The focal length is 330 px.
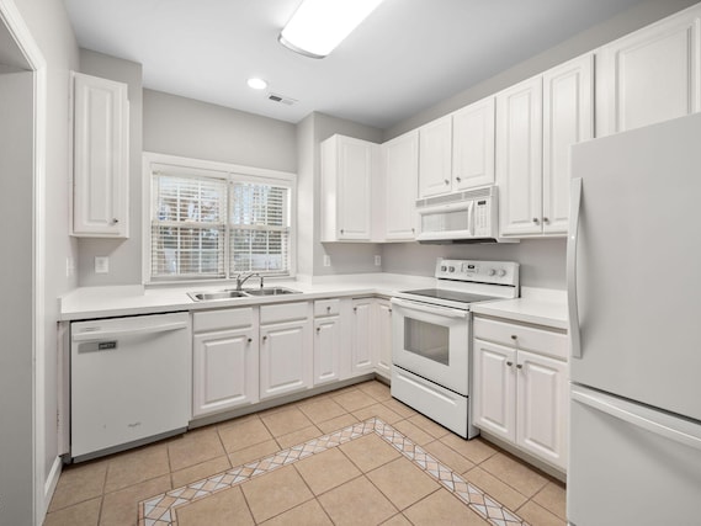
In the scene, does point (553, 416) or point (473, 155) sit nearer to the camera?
point (553, 416)

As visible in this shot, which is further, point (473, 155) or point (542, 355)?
point (473, 155)

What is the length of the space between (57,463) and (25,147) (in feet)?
5.45

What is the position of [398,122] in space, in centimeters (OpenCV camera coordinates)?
(54, -157, 368)

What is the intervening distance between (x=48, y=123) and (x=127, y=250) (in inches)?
42.2

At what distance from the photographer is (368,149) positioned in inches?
133

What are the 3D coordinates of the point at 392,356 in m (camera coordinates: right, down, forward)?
(0.36, 0.80, 2.81)

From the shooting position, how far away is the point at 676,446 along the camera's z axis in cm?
108

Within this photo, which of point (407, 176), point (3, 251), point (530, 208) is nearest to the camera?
point (3, 251)

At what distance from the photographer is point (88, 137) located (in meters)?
2.13

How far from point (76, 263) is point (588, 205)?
121 inches

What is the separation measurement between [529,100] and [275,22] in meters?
1.70

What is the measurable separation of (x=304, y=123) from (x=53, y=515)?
344 cm

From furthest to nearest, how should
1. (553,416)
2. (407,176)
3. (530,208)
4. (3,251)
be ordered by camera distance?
(407,176)
(530,208)
(553,416)
(3,251)

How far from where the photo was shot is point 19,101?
1416 mm

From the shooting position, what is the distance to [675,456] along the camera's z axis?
1084mm

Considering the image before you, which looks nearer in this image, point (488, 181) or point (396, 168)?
point (488, 181)

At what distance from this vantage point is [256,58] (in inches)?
96.3

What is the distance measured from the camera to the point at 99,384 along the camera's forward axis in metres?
1.94

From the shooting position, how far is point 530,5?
1.91 m

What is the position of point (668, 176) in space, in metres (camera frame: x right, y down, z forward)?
(1.07, -0.29, 1.10)

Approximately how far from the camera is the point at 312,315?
2.80 m

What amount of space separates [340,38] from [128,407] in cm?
263
